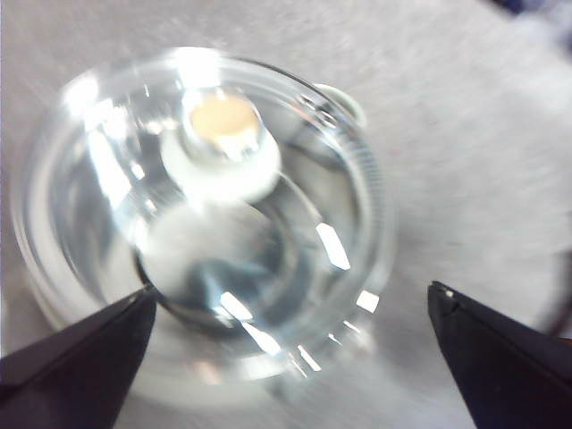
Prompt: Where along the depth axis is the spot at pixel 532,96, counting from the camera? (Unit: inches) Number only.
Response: 24.5

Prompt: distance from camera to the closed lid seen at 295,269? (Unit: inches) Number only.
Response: 14.5

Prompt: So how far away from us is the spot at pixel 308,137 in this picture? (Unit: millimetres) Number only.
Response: 342

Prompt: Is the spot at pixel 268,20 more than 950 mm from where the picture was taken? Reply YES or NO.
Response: NO

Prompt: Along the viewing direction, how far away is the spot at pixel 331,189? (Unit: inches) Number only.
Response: 14.1

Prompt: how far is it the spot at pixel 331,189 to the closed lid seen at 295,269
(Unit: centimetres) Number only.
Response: 8.0

